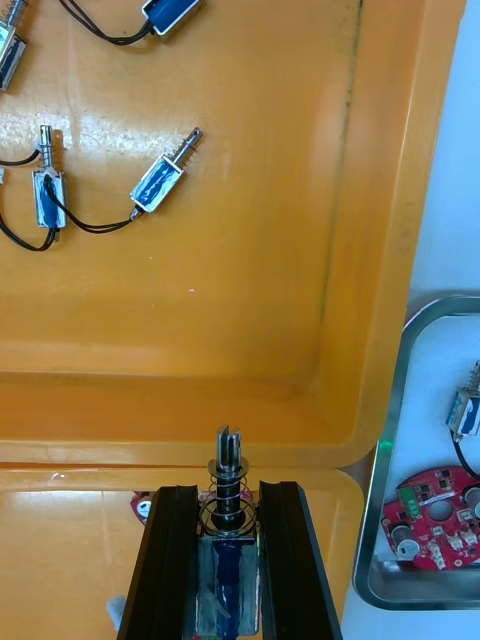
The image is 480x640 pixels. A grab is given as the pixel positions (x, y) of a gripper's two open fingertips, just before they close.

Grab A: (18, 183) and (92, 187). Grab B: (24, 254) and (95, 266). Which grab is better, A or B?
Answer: A

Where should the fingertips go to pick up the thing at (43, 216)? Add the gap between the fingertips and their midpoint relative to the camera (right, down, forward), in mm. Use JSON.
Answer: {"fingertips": [[22, 189], [90, 196]], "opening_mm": 39, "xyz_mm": [-100, -68, 225]}

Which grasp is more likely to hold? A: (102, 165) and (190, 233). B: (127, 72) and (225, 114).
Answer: A

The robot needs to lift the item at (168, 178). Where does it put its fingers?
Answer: [[129, 165], [180, 210]]

